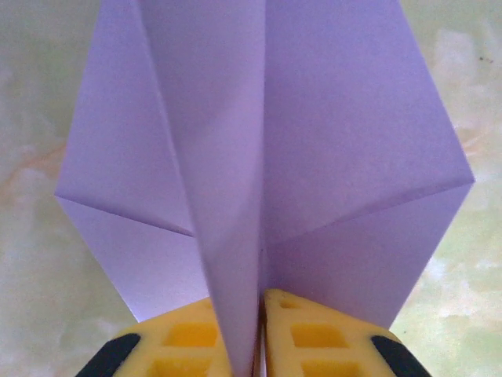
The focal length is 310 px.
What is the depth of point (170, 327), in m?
0.07
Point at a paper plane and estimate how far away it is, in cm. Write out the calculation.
Position in the image: (314, 141)
Opposite edges: (56, 188), (469, 188)
Span in pixels = 469 − 56 = 413 px
True span ≈ 12.3 cm
Depth = focal length × true span / span in pixels = 310 × 12.3 / 413 = 9.2 cm
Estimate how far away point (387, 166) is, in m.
0.09
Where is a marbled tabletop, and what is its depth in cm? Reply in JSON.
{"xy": [31, 298], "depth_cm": 8.7}
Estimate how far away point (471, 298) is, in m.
0.10
